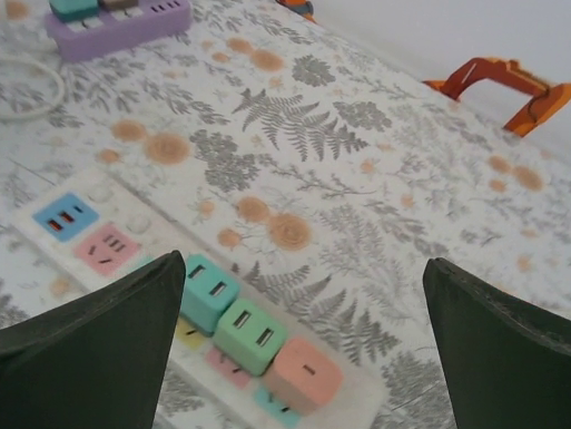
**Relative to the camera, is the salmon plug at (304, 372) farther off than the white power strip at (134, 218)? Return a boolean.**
False

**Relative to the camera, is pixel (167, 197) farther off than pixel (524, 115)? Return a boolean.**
False

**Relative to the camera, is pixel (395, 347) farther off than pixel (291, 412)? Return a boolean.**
True

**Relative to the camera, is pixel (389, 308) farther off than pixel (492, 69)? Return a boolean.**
False

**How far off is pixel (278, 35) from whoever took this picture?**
23.2 inches.

